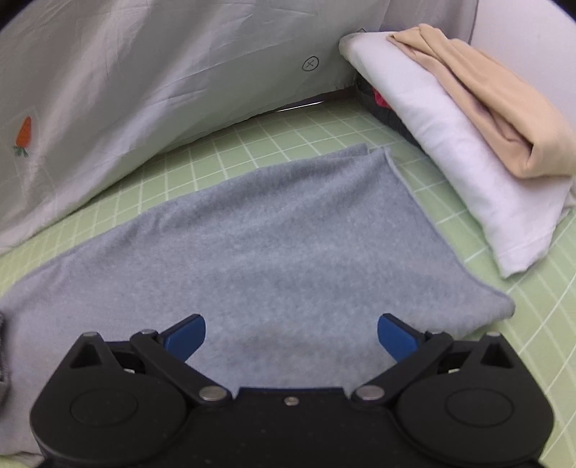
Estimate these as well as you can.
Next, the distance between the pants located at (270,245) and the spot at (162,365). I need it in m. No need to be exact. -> I'd say 0.17 metres.
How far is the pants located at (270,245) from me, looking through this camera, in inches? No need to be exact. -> I'd estimate 9 inches.
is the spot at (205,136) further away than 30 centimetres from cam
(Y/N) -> Y
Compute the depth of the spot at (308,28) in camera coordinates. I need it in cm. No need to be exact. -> Around 26 centimetres.
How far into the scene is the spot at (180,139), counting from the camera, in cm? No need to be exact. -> Maybe 33 centimetres.
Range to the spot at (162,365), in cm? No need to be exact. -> Its depth is about 7 centimetres.
